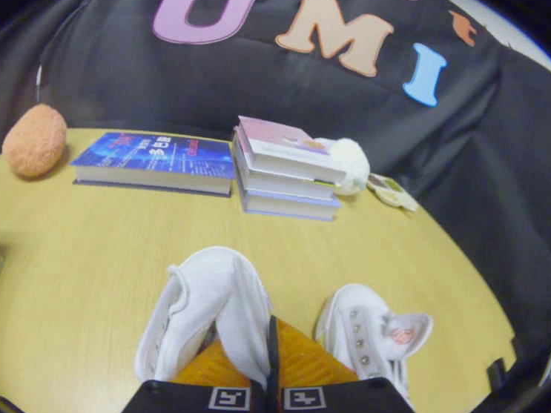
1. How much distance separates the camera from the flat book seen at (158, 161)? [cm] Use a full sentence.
The distance from the camera to the flat book seen at (158, 161) is 34.8 cm.
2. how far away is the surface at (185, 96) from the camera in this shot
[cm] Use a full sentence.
From the lens, the surface at (185, 96) is about 59.8 cm away.
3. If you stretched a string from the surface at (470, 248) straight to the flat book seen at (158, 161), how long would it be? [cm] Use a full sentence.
Measured in 3D, the distance from the surface at (470, 248) to the flat book seen at (158, 161) is 114.2 cm.
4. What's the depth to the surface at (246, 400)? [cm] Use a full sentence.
The distance from the camera to the surface at (246, 400) is 5.4 cm.
